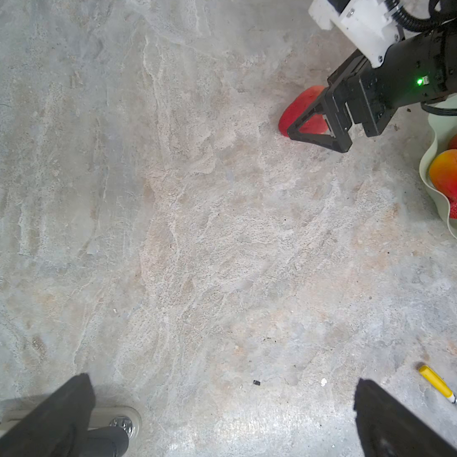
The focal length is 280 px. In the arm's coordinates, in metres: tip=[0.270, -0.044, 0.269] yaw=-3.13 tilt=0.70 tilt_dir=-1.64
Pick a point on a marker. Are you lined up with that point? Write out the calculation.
Marker: at (425, 370)
Going straight down, the gripper lands at: (210, 317)
Error right in the image ≈ 0.268 m
Error up in the image ≈ -0.063 m
Image right, in the arm's axes = (cos(yaw), sin(yaw)) = (cos(-3.13), sin(-3.13)) = (-1.000, -0.012)
Image up, in the arm's axes = (-sin(yaw), cos(yaw)) = (0.012, -1.000)
Move = error right · image right + error up · image up = 0.268 · (-1.000, -0.012) + (-0.063) · (0.012, -1.000) = (-0.269, 0.060) m
Goal = tip + move = (0.270, -0.044) + (-0.269, 0.060) = (0.001, 0.016) m
Distance to move = √((-0.269)² + 0.060²) = 0.276 m
Lined up (within 0.02 m)? 0.276 ≥ 0.02, so no
